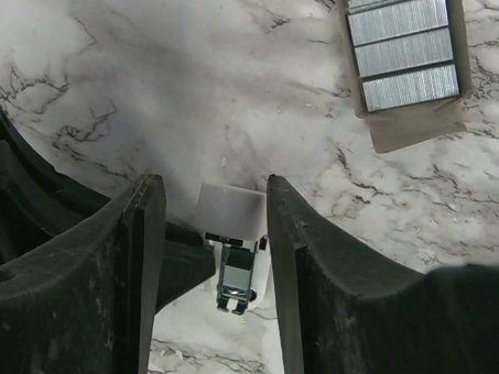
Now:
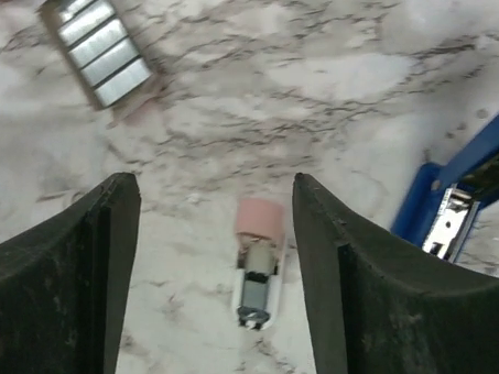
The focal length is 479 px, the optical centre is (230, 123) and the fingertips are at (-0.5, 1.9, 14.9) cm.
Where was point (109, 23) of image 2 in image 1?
out of view
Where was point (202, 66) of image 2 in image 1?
out of view
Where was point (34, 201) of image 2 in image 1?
[203, 186]
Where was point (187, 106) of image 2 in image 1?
[479, 145]
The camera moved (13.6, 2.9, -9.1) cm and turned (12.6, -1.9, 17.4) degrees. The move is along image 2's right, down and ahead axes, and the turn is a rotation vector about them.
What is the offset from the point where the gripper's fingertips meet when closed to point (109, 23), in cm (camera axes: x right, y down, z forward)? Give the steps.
Same point in image 1: out of view, so can't triangulate
Depth by eye ≈ 26.9 cm
Right of the camera = (x - centre x) * depth / focal length = (109 - 230) * 26.9 / 479 = -6.8 cm
Down from the camera = (y - centre y) * depth / focal length = (23 - 123) * 26.9 / 479 = -5.6 cm
From the fingertips = (right, down, depth) - fingertips = (-6.8, -5.6, 26.9) - (-0.5, 1.9, 14.9) = (-6.3, -7.5, 12.0) cm
If I closed now, would that point be between the fingertips? no
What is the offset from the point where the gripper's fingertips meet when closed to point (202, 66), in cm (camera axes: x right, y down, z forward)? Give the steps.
Same point in image 1: out of view, so can't triangulate
Depth by eye ≈ 27.1 cm
Right of the camera = (x - centre x) * depth / focal length = (202 - 230) * 27.1 / 479 = -1.6 cm
Down from the camera = (y - centre y) * depth / focal length = (66 - 123) * 27.1 / 479 = -3.2 cm
From the fingertips = (right, down, depth) - fingertips = (-1.6, -3.2, 27.1) - (-0.5, 1.9, 14.9) = (-1.1, -5.1, 12.2) cm
If I closed now, would that point be between the fingertips? no
